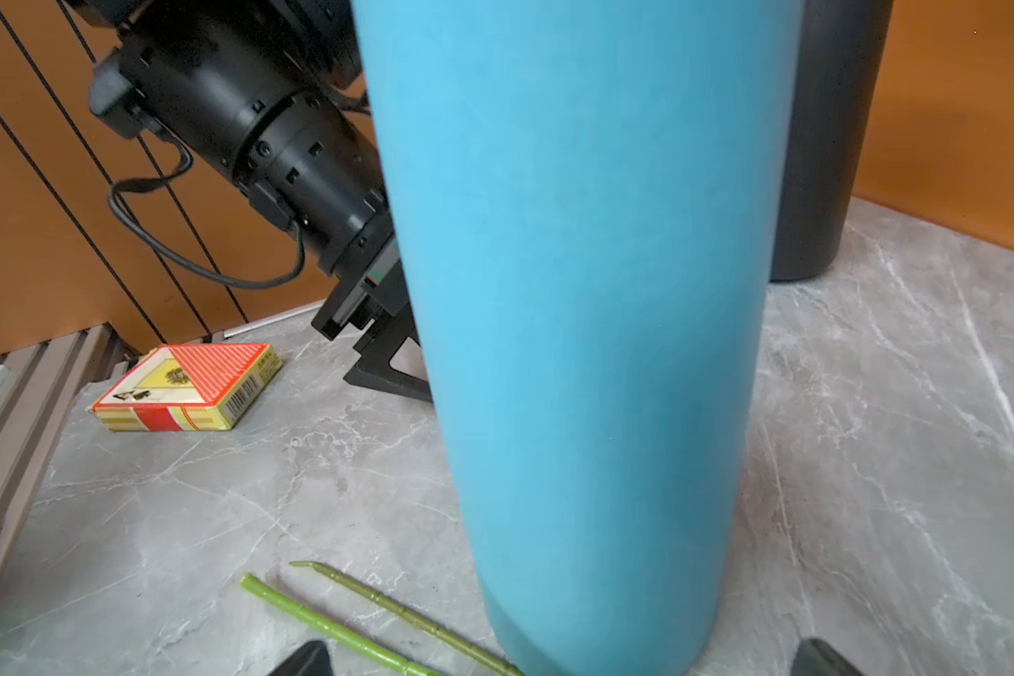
From the lens, the blue vase located at [582, 351] is about 8.7 centimeters away.
Along the camera's viewing axis, the card box located at [189, 388] is 31.6 centimeters out.
Based on the photo, the length of the card box located at [189, 388] is estimated at 10.2 centimeters.
